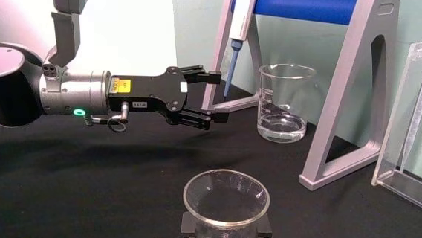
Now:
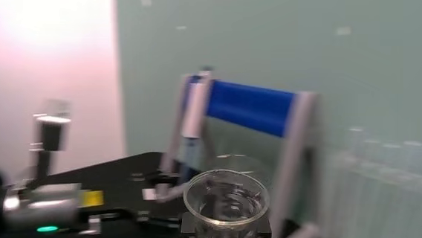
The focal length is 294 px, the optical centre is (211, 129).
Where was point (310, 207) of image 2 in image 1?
[372, 121]
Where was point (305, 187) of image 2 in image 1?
[369, 100]
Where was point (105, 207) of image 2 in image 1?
[134, 94]
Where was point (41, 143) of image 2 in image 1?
[59, 3]
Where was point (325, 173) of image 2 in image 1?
[397, 79]
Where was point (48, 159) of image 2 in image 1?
[71, 26]
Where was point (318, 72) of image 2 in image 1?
out of view
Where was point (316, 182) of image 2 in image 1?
[384, 88]
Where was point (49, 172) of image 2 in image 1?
[75, 46]
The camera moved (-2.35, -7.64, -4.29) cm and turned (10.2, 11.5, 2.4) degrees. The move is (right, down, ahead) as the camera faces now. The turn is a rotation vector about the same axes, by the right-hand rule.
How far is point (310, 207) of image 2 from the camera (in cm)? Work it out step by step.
Match in image 1: (372, 121)
Lens distortion: small
Corrected for the turn = (372, 121) rotated by (-10.2, -11.5, -2.4) degrees = (304, 167)
Disparity in y = 167 - 207 = -40 px
Pixels from centre = 167 - 129 = 38 px
Depth = (focal length · move down - pixels from centre · move ahead) / disparity = (294 · (-7.64) - 38 · (-4.29)) / (-40) = (-2246.16 - (-163.02)) / (-40) = -2083.14 / (-40) = 52.1 cm
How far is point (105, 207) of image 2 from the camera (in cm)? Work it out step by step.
Match in image 1: (134, 94)
Lens distortion: small
Corrected for the turn = (134, 94) rotated by (-10.2, -11.5, -2.4) degrees = (66, 151)
Disparity in y = 151 - 207 = -56 px
Pixels from centre = 151 - 129 = 22 px
Depth = (focal length · move down - pixels from centre · move ahead) / disparity = (294 · (-7.64) - 22 · (-4.29)) / (-56) = (-2246.16 - (-94.38)) / (-56) = -2151.78 / (-56) = 38.4 cm
